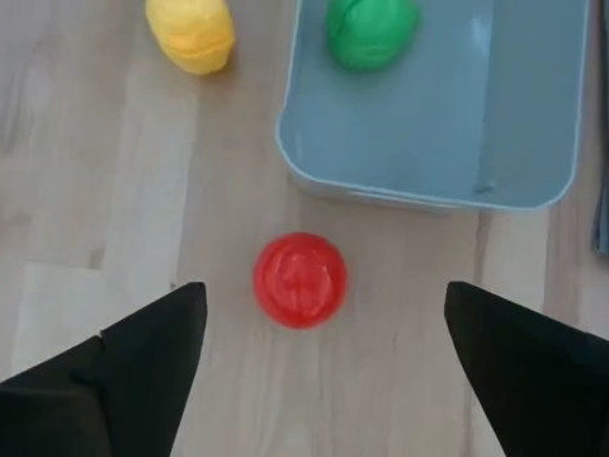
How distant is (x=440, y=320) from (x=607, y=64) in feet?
0.682

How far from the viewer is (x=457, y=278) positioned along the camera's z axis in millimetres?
260

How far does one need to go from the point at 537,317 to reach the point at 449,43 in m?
0.241

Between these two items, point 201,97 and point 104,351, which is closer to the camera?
point 104,351

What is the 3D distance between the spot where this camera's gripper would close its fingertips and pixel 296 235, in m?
0.117

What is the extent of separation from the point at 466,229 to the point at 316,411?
0.147 m

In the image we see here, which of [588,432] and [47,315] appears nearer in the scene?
[588,432]

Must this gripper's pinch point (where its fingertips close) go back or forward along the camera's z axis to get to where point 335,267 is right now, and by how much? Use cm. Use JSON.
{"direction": "forward", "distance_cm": 11.0}

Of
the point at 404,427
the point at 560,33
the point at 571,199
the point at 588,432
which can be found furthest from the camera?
the point at 571,199

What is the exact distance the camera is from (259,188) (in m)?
0.257

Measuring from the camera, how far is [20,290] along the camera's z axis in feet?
0.789

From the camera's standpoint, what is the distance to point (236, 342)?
0.247 m

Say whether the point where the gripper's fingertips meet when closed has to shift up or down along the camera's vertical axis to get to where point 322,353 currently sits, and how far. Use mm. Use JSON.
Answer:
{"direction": "down", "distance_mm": 56}

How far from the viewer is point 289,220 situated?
25.6cm

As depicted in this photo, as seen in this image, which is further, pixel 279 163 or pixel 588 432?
pixel 279 163

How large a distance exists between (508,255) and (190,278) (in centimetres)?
20.0

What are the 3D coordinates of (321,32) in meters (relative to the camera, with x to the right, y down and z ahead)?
(0.011, -0.128, 0.269)

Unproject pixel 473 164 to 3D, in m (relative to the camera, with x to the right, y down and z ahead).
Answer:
(0.108, -0.041, 0.266)

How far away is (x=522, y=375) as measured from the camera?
0.257 feet

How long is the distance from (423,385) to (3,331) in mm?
255

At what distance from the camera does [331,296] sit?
21.7 cm

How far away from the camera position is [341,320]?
0.827ft

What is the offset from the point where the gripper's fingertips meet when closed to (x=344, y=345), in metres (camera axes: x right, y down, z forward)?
(0.017, 0.052, 0.141)

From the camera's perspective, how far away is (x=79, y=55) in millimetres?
258

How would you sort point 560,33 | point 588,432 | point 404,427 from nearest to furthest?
point 588,432
point 560,33
point 404,427

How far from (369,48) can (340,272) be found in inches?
5.12

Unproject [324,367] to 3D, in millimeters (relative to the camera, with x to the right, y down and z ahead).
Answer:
(12, 84, 249)
